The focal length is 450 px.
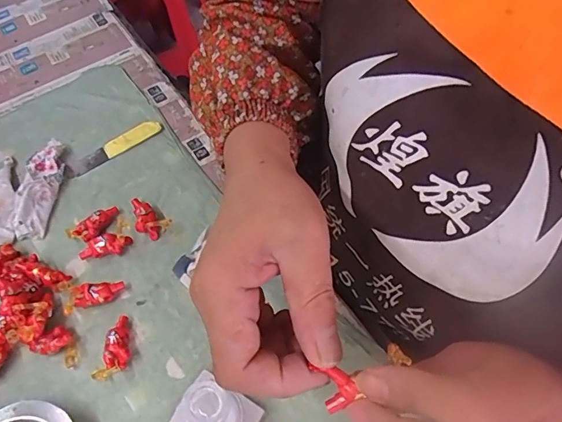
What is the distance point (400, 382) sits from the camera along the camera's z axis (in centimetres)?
20.7

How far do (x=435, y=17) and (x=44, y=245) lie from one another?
344 mm

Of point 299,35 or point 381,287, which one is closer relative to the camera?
point 381,287

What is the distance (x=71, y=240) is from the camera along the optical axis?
0.38 meters

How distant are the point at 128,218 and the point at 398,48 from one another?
0.27 meters

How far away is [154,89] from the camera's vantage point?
1.596ft

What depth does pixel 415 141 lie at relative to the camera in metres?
0.26

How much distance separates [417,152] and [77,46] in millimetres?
453

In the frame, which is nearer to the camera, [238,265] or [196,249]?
[238,265]

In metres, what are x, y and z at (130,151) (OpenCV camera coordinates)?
(-0.148, -0.059, 0.436)

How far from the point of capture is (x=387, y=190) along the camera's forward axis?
0.927 ft

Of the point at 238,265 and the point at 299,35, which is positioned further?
the point at 299,35

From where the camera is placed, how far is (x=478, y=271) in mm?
272

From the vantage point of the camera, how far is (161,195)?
40.7 cm

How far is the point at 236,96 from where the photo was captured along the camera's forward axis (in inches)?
11.72

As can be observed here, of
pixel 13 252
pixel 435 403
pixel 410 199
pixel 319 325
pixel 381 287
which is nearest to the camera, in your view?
pixel 435 403

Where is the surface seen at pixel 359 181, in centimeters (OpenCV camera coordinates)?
(4.8, -1.8, 28.7)

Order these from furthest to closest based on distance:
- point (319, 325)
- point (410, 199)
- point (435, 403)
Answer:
point (410, 199)
point (319, 325)
point (435, 403)

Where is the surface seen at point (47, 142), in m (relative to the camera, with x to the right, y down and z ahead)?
(-0.234, -0.068, 0.438)

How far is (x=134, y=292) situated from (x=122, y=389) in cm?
7.4

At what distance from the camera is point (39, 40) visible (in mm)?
540

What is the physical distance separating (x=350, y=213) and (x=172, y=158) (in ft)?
0.67

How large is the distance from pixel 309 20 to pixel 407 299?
0.22 m
